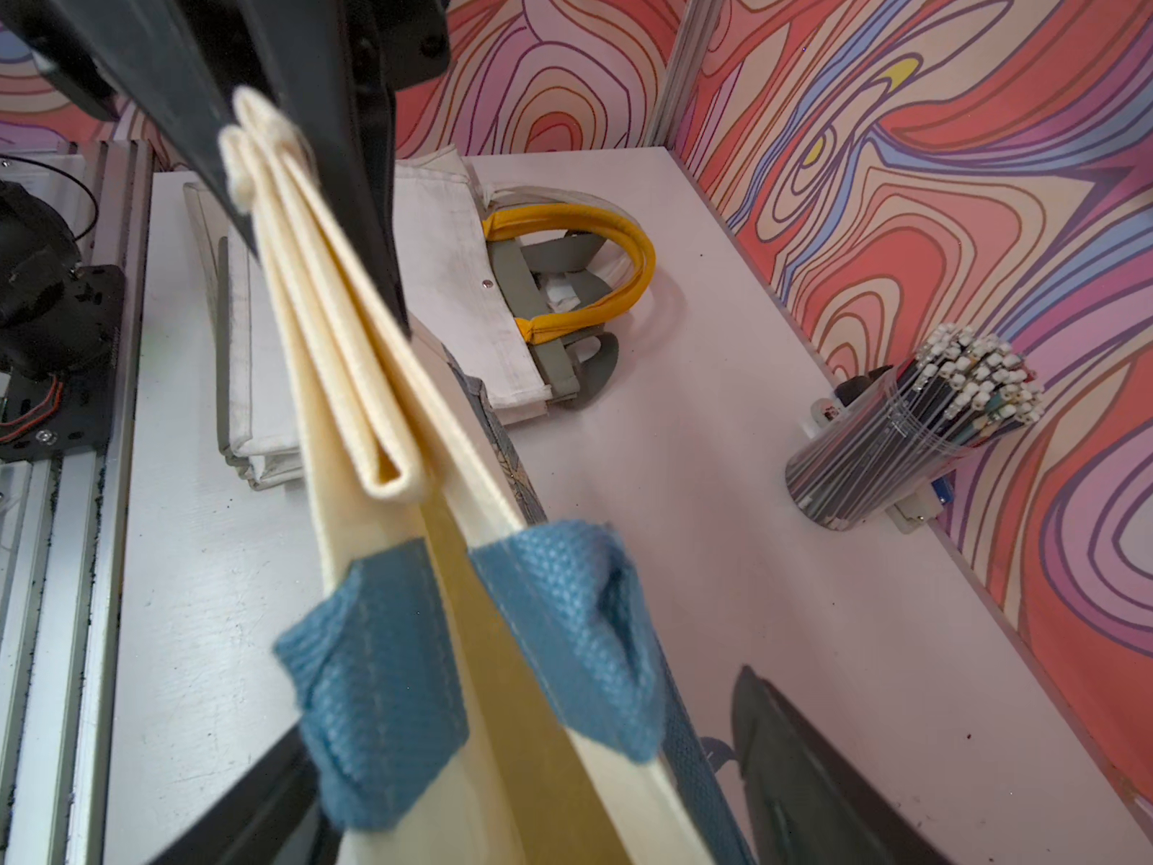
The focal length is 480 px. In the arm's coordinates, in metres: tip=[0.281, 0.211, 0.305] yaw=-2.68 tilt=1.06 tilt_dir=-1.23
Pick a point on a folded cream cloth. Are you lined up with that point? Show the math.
Folded cream cloth: pixel (351, 375)
Spot straight below the gripper: (472, 754)
Gap right in the image: about -0.043 m
Gap up in the image: about 0.038 m
Image right, in the arm's axes = (cos(yaw), sin(yaw)) = (cos(-2.68), sin(-2.68)) = (-0.895, -0.445)
Image up, in the arm's axes = (-sin(yaw), cos(yaw)) = (0.445, -0.895)
Move = gap right * image right + gap up * image up = -0.043 * (-0.895, -0.445) + 0.038 * (0.445, -0.895) = (0.055, -0.015) m
Goal = tip + move = (0.281, 0.211) + (0.055, -0.015) = (0.336, 0.196) m
Distance to move = sqrt(0.055^2 + (-0.015)^2) = 0.057 m
Lined up (within 0.02 m)? 0.057 >= 0.02, so no
